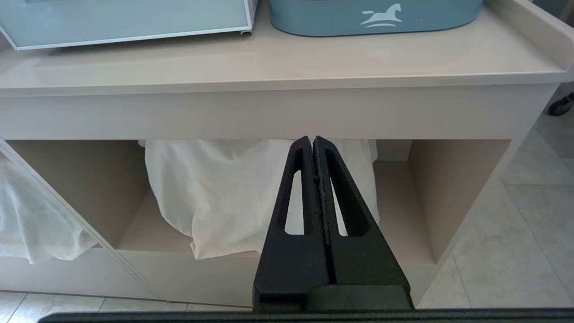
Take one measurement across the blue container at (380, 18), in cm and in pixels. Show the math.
Actual size ≈ 30.4 cm
Opposite edges: (271, 18), (476, 18)
Size in pixels = 476 − 271 = 205 px
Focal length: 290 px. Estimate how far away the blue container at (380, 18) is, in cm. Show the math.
Distance = focal length × actual size ÷ size in pixels = 290 × 30.4 ÷ 205 = 43.0 cm
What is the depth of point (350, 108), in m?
0.377
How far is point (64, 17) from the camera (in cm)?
42.4
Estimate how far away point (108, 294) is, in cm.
105.3
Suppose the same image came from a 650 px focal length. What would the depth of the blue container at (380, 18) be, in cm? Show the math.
Distance = focal length × actual size ÷ size in pixels = 650 × 30.4 ÷ 205 = 96.4 cm
